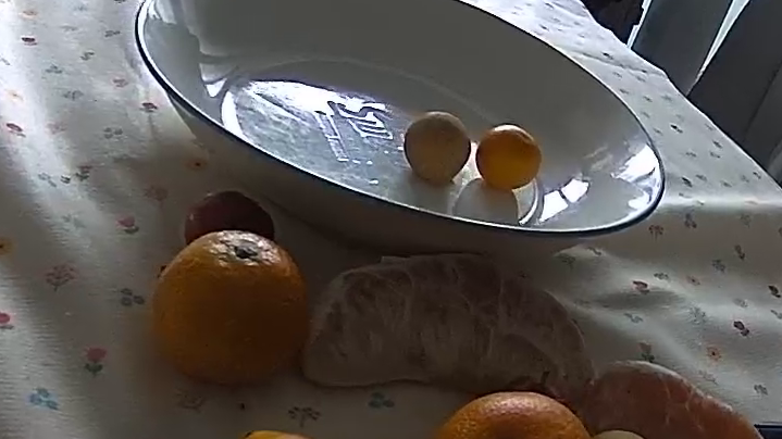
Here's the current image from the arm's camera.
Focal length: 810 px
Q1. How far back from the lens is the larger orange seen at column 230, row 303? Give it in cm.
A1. From the lens, the larger orange seen at column 230, row 303 is about 19.3 centimetres away.

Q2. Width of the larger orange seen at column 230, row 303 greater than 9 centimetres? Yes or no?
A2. No.

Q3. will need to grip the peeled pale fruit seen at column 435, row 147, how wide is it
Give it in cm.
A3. The span of the peeled pale fruit seen at column 435, row 147 from edge to edge is 2.5 centimetres.

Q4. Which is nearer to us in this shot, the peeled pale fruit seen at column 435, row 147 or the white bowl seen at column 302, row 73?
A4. Between the white bowl seen at column 302, row 73 and the peeled pale fruit seen at column 435, row 147, the nearer to the camera turns out to be the peeled pale fruit.

